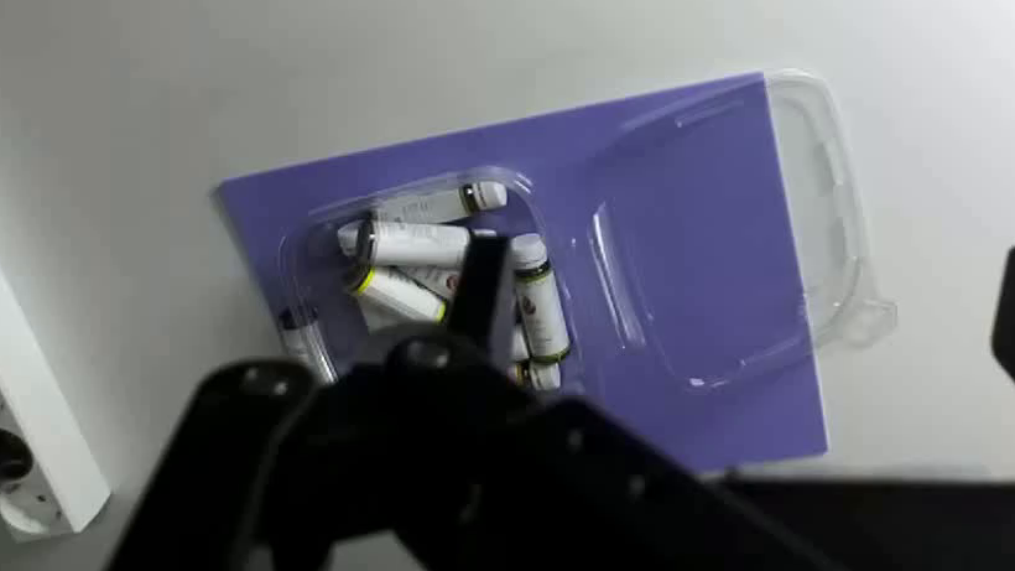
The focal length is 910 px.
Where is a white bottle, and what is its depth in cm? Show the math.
Pixel: (444, 206)
Endpoints: (376, 217), (507, 194)
Apparent size = sqrt((507 - 376)^2 + (217 - 194)^2) = 133 px
Real size: about 7.5 cm
Distance from the camera = focal length * real size / apparent size = 910 * 7.5 / 133 = 51.3 cm
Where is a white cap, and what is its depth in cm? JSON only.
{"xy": [532, 249], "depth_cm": 53.3}
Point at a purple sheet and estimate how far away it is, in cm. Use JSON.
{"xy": [654, 202], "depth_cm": 53.9}
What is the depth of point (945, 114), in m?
0.515
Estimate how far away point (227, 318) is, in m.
0.577
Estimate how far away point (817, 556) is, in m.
0.075
